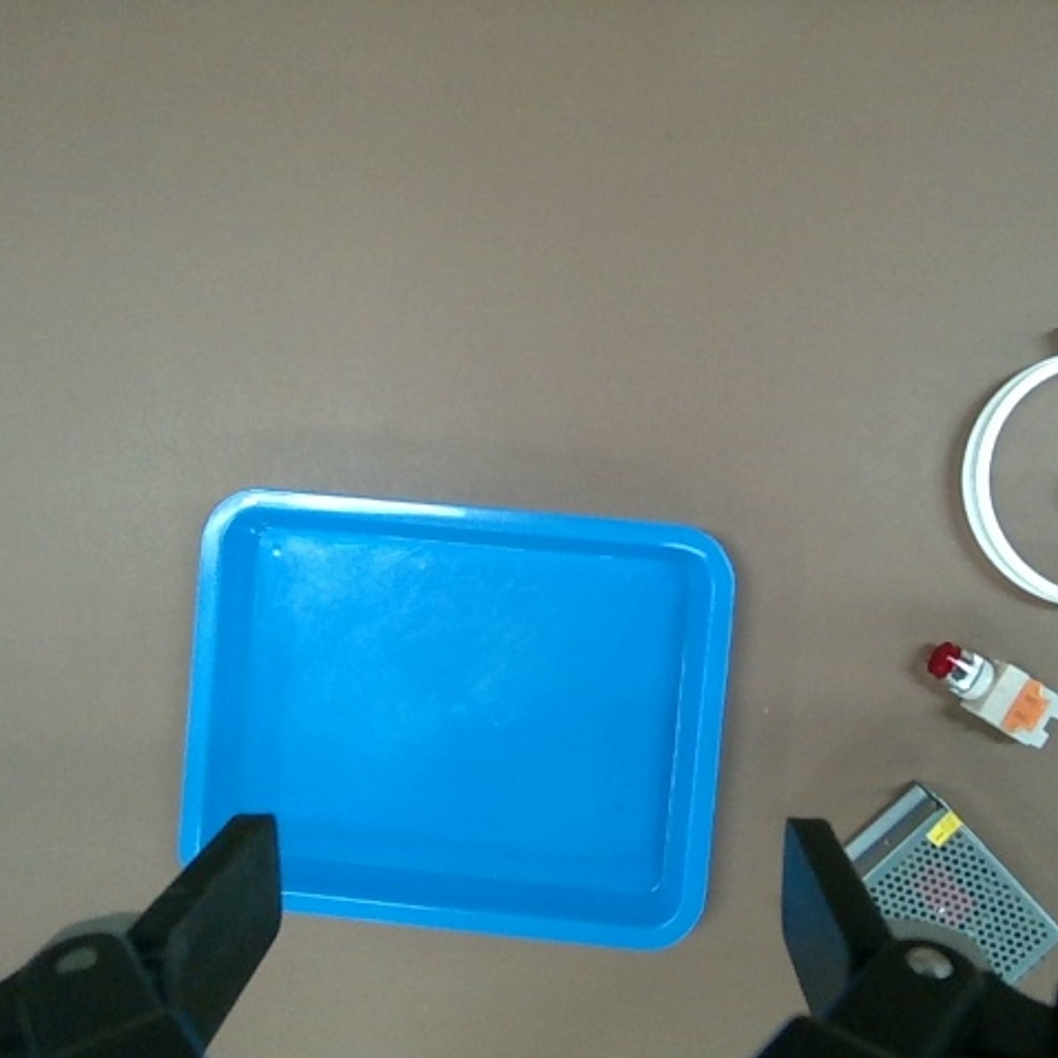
* **estimated width of the blue tray near <468, 702>:** 33 centimetres.
